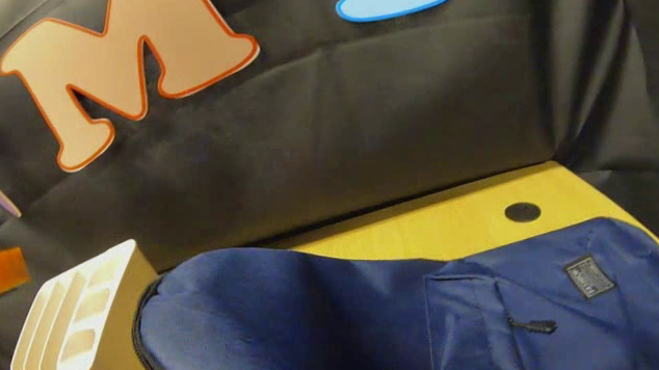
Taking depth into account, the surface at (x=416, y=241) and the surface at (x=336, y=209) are 16 cm apart.
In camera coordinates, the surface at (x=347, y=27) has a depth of 42 cm.
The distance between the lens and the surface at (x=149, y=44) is 38 cm.
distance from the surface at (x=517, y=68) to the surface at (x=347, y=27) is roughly 26 cm
